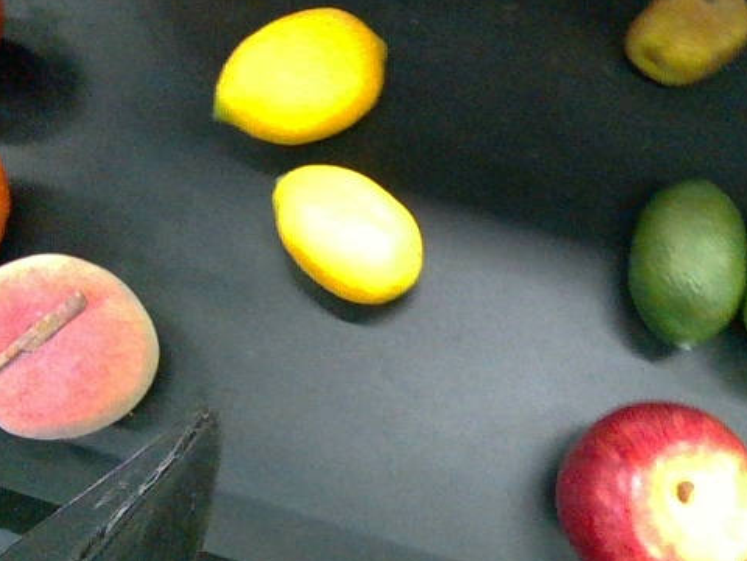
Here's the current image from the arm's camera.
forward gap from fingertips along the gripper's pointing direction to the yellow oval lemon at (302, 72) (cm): 24.3
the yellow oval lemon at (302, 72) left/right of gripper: left
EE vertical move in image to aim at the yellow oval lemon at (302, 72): up
